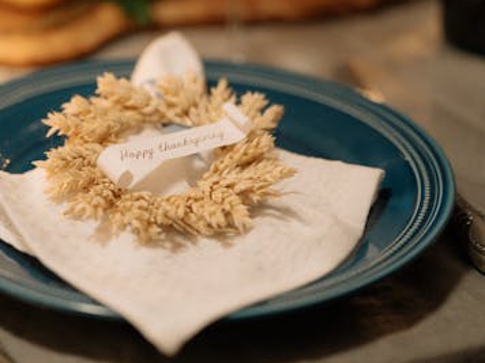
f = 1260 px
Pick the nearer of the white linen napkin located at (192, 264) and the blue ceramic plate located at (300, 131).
That would be the white linen napkin.
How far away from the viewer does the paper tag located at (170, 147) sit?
It's 61.6 cm away.
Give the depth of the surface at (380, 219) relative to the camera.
It's 59.8 cm away.
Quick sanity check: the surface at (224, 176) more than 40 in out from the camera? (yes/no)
no
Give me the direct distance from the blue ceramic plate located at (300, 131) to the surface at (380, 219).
Roughly 9.9 cm.
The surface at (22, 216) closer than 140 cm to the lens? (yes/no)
yes
